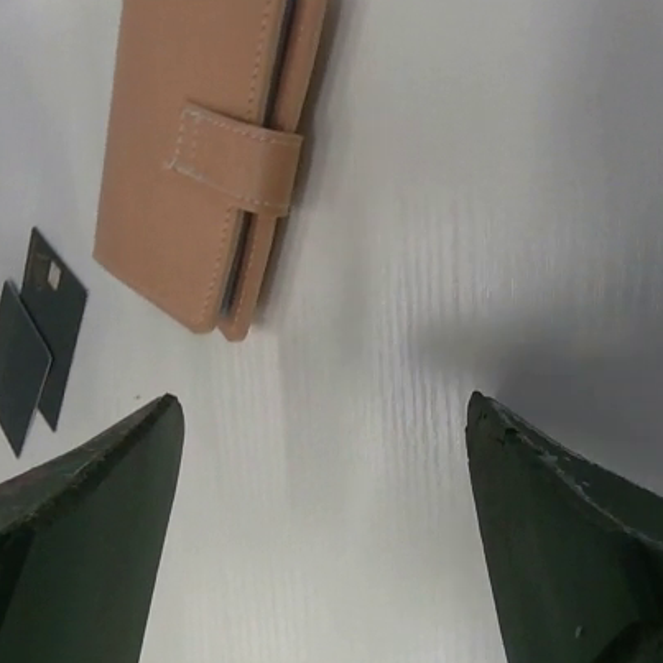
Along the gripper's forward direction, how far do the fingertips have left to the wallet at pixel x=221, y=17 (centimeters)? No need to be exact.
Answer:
8
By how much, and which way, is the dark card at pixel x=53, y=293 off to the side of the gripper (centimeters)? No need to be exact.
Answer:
left 12
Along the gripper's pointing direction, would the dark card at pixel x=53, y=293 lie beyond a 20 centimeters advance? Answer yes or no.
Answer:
No
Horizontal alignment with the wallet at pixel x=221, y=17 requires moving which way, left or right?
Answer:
left
